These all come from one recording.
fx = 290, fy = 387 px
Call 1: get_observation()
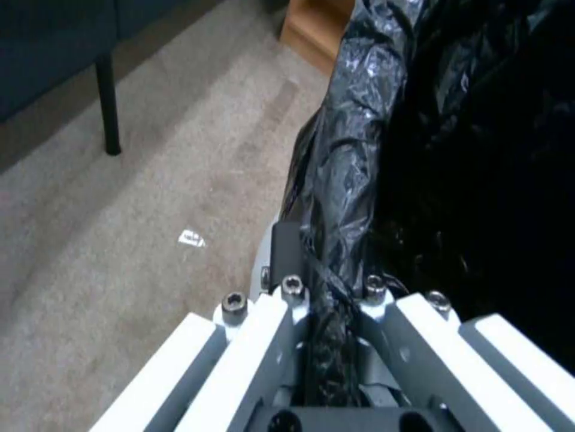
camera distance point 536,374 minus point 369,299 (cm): -3.0
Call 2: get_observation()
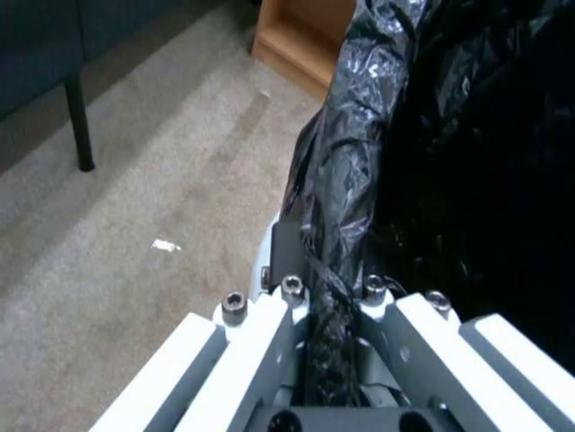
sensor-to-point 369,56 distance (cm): 11.8
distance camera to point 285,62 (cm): 101.6
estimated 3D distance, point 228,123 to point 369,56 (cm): 74.0
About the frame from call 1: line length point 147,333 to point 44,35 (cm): 31.9
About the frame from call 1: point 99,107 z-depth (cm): 62.0
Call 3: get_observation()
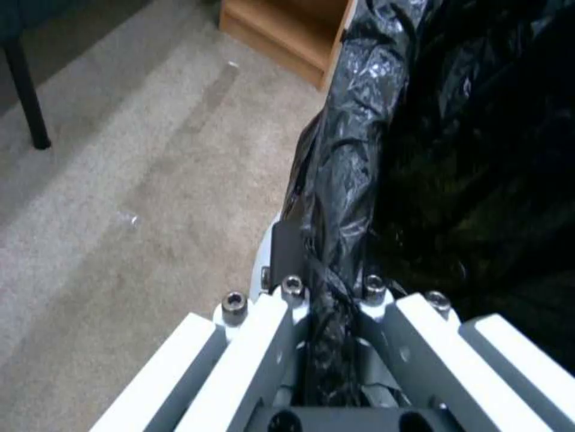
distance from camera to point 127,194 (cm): 59.3
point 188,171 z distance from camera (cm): 67.2
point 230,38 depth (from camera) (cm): 101.0
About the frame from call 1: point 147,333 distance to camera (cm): 45.5
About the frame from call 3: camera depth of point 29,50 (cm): 69.4
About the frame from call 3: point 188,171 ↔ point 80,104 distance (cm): 27.1
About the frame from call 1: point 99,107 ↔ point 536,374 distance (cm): 74.1
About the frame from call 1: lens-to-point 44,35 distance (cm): 32.8
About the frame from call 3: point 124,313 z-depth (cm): 48.4
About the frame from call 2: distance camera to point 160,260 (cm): 56.0
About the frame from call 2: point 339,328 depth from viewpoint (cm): 8.7
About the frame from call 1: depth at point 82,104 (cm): 60.8
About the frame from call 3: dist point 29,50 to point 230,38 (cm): 54.7
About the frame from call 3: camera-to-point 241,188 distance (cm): 69.5
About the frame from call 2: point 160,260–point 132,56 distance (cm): 51.9
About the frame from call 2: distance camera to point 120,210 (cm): 58.4
